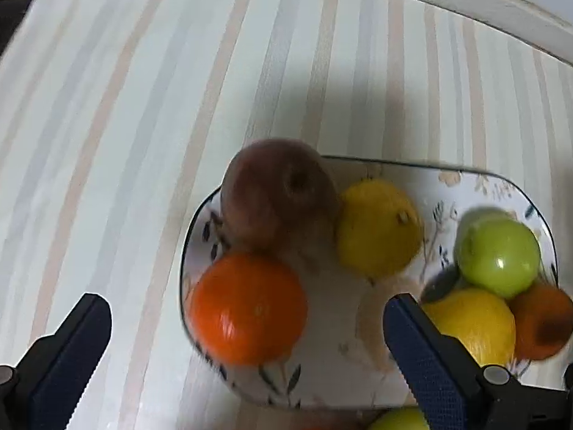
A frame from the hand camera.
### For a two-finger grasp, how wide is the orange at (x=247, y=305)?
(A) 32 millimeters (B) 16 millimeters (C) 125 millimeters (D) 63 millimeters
D

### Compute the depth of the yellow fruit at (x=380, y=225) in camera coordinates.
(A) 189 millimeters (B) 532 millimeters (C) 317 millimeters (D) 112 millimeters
A

